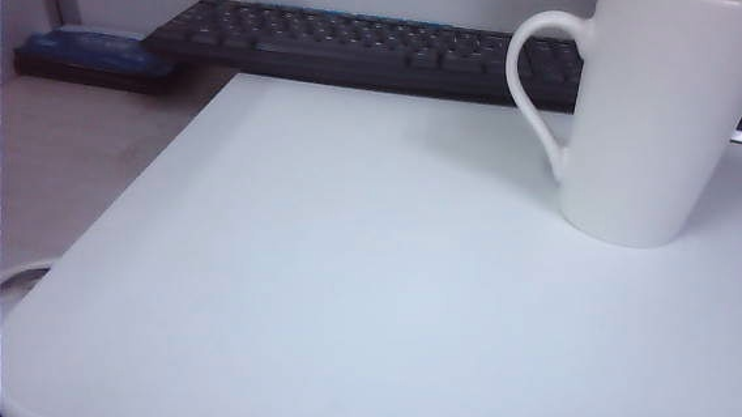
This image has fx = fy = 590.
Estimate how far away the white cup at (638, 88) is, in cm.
28.0
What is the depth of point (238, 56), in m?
0.428
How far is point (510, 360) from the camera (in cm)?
23.7
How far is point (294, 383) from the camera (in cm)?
21.5
